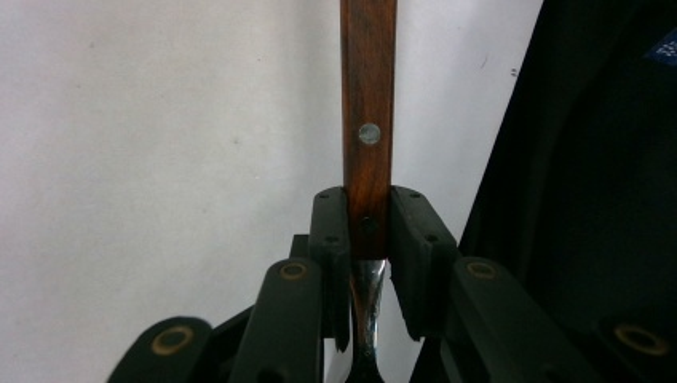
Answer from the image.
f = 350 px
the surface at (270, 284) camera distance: 6 centimetres
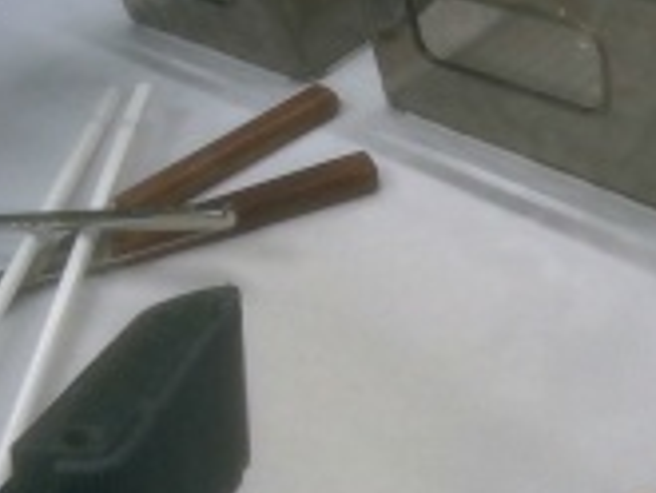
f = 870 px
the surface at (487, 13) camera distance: 28 centimetres
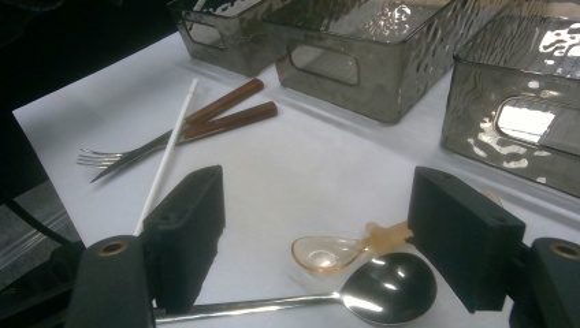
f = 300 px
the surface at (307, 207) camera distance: 22 centimetres
